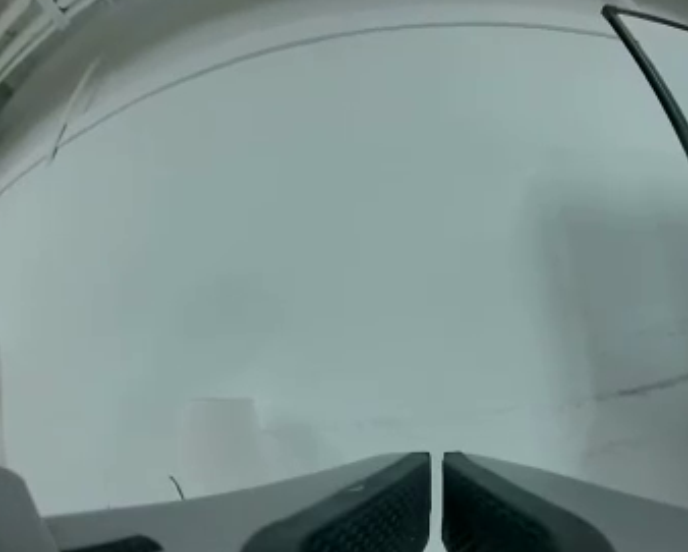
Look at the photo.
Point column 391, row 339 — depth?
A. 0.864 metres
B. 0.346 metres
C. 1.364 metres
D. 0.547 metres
D. 0.547 metres
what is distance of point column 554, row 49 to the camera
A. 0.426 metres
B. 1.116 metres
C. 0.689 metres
C. 0.689 metres
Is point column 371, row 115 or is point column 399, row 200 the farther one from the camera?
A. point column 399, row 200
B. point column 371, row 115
B. point column 371, row 115
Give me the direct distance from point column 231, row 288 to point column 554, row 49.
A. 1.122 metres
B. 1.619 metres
A. 1.122 metres
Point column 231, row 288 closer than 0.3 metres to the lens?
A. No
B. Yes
A. No
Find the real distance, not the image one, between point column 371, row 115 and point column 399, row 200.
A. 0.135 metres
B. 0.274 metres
B. 0.274 metres
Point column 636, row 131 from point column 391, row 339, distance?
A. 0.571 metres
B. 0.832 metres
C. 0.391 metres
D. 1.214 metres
B. 0.832 metres
